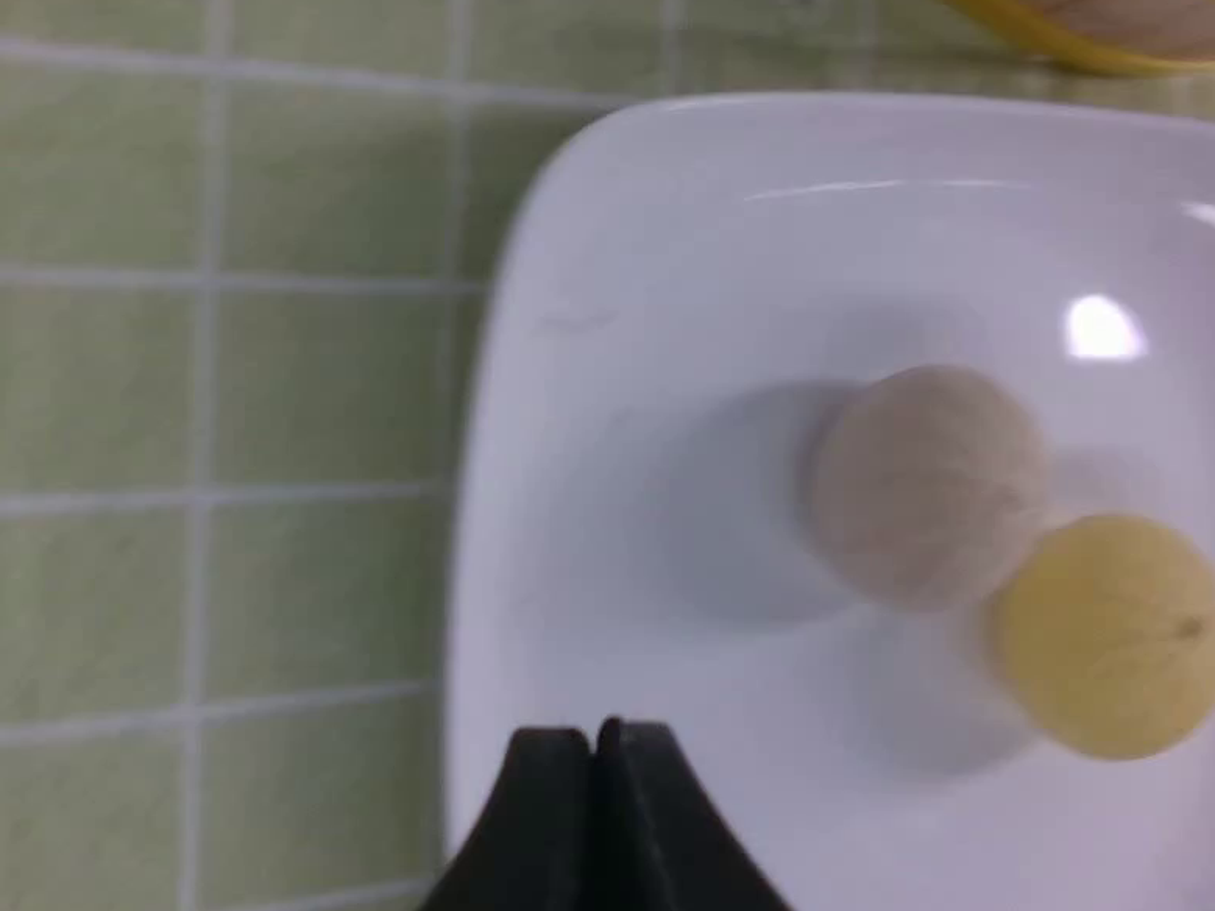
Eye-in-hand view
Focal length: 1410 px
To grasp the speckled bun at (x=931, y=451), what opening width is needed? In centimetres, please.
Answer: About 4.8 cm
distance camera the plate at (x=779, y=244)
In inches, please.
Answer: About 12.1 in
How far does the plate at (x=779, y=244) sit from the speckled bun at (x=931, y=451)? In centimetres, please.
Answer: About 5.6 cm
